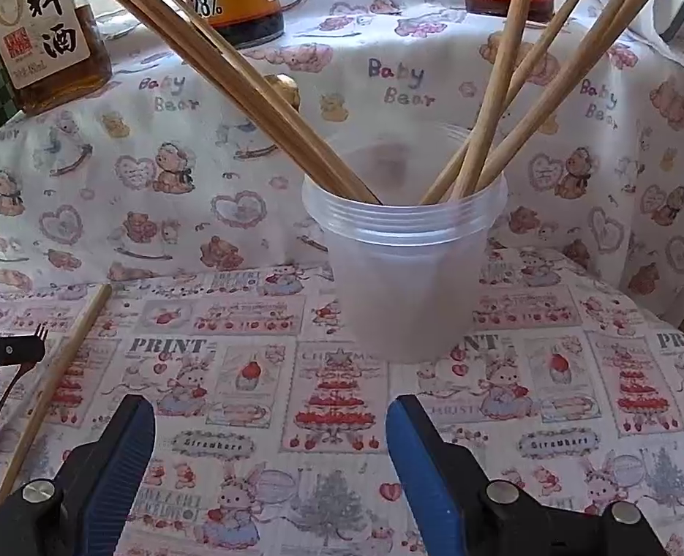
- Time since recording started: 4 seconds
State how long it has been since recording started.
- 4 seconds
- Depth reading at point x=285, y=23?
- 270mm.
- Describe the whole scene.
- A translucent plastic cup holding several wooden sticks stands on a surface covered with pink and white patterned cloth. Another stick and a fork lie to the left, and bottles stand behind on a raised area draped in bear-print fabric. The two dark gripper fingers with blue ribbed pads reach in from the bottom.
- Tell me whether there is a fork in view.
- Yes, at the left edge.
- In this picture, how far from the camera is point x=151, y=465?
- 201mm.
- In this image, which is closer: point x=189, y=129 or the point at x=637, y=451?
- The point at x=637, y=451.
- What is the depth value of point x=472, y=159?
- 162mm.
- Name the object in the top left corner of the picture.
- It is a glass bottle of brown liquid with a pale label bearing Chinese characters.
